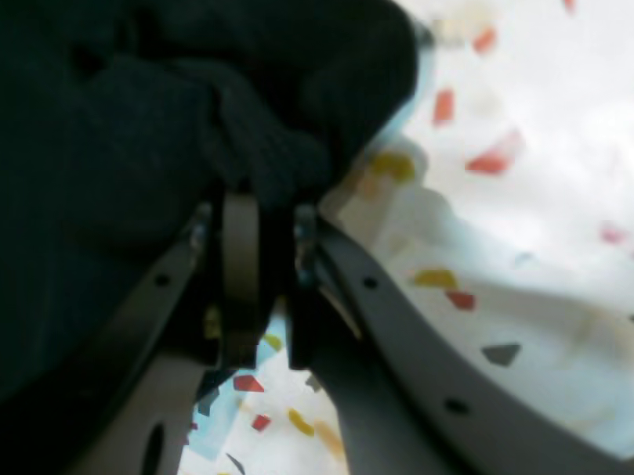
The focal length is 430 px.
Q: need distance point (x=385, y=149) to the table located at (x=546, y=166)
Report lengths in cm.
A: 3.8 centimetres
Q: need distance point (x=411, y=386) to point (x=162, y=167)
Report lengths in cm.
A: 11.4 centimetres
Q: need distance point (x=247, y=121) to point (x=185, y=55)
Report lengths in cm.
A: 3.4 centimetres
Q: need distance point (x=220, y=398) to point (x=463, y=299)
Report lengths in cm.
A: 10.9 centimetres
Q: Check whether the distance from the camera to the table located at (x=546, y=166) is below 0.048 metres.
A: no
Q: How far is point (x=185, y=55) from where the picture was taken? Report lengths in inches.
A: 5.1 inches
